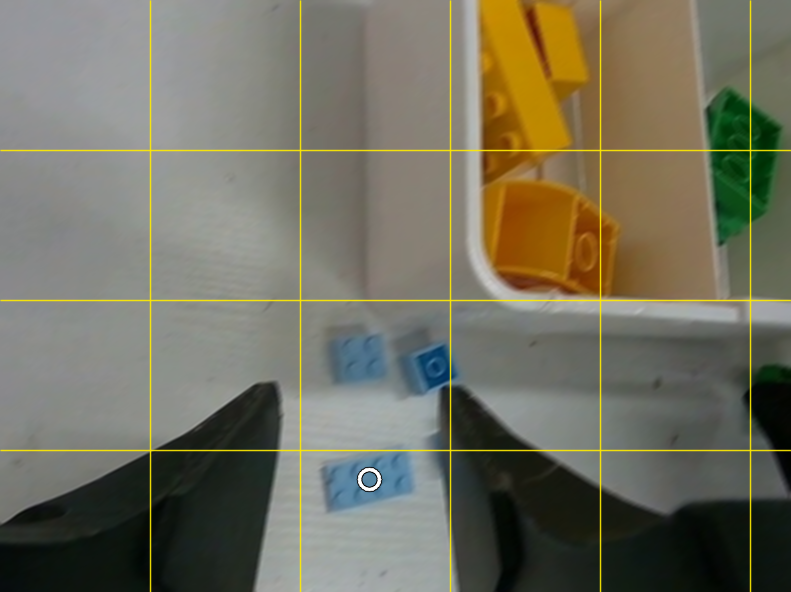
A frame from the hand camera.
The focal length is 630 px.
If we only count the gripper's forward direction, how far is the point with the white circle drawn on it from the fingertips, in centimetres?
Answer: 1.7 cm.
